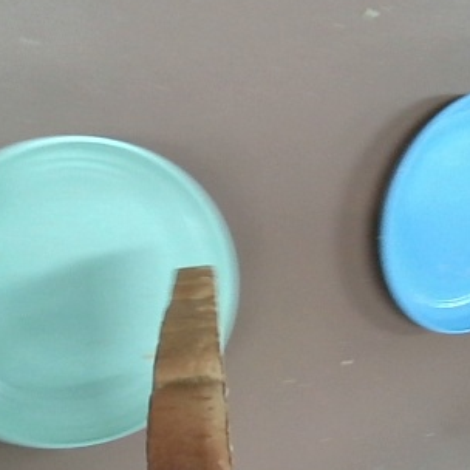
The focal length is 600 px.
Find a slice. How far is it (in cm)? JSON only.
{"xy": [189, 452], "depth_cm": 12.5}
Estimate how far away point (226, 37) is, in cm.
37.2
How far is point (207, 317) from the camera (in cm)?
17.0
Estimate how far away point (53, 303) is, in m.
0.379
